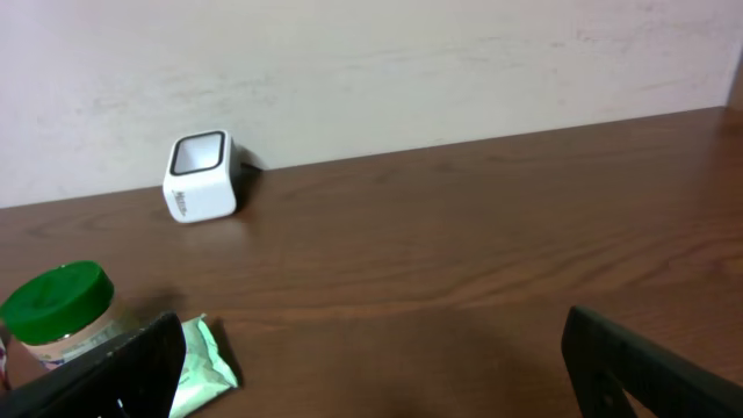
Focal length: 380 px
Prompt: Need the vertical delta between the gripper's pointing axis and the packet @ column 207, row 376 in tool coordinates. [centimeters] A rough figure will do. Digits only. Count up as positive.
Response: -15

Prompt: Measure the gap from the fingertips to the green lid @ column 52, row 307. [centimeters] A rough figure will do. Digits only.
Response: 28

Prompt: how much do we shift the wrist sideways to center the fingers on the packet @ column 207, row 376
[centimeters] A rough figure will do. Digits only. Use signs: + is left.
Response: 12

Prompt: Along the gripper's axis, how far is the packet @ column 207, row 376 ahead of the jaws, in centimeters? A rough figure will do. Digits only.
Response: 12

